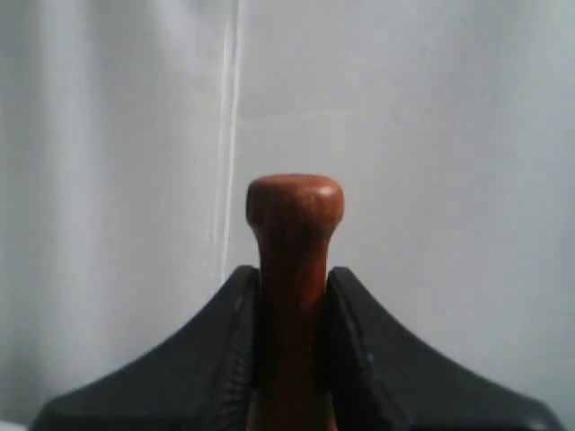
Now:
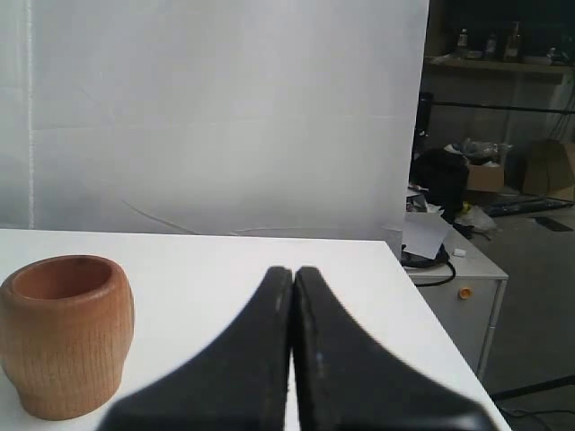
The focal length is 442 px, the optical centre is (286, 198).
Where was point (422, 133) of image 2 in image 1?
out of view
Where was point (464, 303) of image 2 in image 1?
out of view
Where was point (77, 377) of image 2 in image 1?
out of view
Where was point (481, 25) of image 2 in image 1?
out of view
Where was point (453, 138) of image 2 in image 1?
out of view
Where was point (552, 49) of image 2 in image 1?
out of view
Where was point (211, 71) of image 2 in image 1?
[447, 232]
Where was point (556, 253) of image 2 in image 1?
out of view
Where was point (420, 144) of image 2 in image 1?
out of view
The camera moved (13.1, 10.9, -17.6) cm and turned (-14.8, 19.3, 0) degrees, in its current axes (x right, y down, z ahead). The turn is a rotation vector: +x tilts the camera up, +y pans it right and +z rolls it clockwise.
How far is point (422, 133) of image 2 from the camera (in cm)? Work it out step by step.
Same point in image 1: out of view, so can't triangulate
Depth ~ 364.7 cm
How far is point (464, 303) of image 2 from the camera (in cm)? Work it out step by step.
Same point in image 1: out of view, so can't triangulate
Depth ~ 104.6 cm
